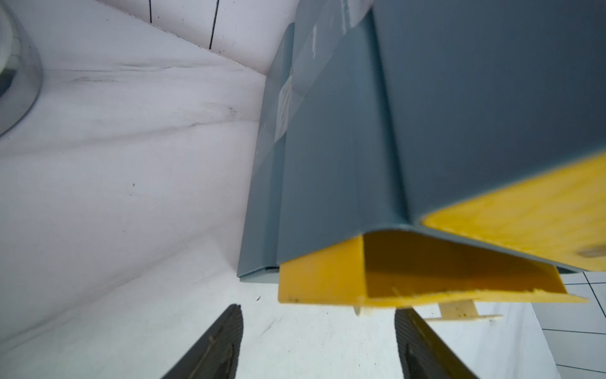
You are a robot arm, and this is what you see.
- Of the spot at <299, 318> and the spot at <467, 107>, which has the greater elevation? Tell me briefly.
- It's the spot at <467, 107>.
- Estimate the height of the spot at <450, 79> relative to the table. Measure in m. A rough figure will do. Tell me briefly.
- Its height is 0.16 m.
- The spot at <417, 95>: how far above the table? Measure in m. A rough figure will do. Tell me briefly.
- Its height is 0.16 m.
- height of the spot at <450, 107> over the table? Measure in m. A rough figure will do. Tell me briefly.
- Its height is 0.16 m.
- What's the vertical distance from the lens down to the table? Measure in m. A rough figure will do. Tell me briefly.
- It's 0.18 m up.
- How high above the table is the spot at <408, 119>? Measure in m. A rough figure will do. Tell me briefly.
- Its height is 0.15 m.
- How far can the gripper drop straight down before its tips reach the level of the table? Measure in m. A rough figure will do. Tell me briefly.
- The tips are 0.09 m up.
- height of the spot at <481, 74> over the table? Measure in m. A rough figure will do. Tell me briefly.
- Its height is 0.17 m.
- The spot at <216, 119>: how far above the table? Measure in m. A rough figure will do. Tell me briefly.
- Its height is 0.00 m.
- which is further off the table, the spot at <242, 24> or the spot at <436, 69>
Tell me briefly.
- It's the spot at <436, 69>.
